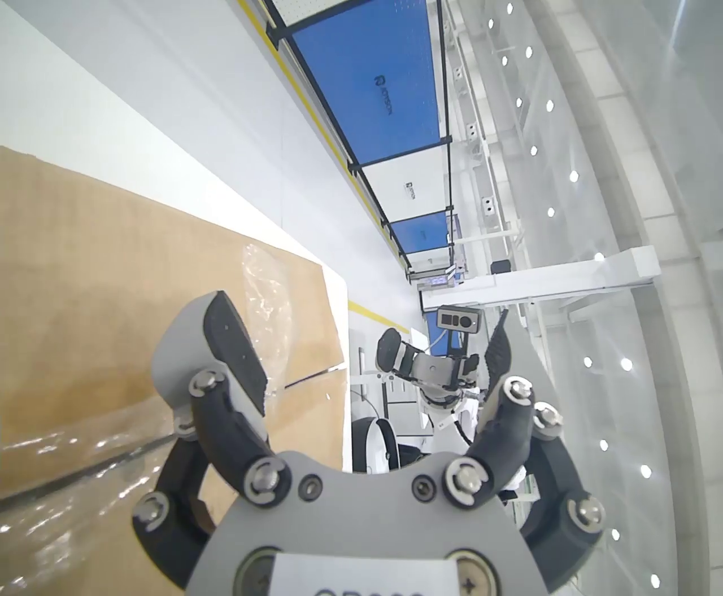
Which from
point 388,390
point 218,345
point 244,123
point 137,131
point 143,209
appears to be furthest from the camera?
point 388,390

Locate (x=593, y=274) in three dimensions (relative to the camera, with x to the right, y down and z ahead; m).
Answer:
(3.766, -0.398, 4.310)

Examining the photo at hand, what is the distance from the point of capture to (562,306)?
19.521ft

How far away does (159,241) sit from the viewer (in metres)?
0.14

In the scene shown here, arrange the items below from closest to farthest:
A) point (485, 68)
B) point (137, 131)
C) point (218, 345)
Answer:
point (218, 345) < point (137, 131) < point (485, 68)

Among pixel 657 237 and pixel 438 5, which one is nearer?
pixel 438 5

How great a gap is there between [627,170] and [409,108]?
3754mm

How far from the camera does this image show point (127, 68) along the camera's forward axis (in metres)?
0.86

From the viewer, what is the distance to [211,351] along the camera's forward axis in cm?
8.4

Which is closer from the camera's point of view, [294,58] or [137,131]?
[137,131]

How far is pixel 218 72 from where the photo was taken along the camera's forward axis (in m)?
1.31

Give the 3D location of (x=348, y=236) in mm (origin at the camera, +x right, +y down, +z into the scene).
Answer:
(-189, -692, 3009)

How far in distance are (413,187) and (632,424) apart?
17.736 ft

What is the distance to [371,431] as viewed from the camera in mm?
1946

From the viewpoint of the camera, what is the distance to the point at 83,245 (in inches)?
4.17

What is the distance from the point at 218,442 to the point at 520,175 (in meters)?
7.19

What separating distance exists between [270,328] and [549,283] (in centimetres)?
576.3

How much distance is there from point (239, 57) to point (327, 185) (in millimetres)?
1205

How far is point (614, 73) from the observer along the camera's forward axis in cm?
379.2

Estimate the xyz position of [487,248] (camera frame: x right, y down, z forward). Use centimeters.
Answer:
(272.5, -113.5, 601.5)

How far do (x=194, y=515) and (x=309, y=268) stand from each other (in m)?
0.24

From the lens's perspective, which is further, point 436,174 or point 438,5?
point 436,174

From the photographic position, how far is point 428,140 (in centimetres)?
285.9
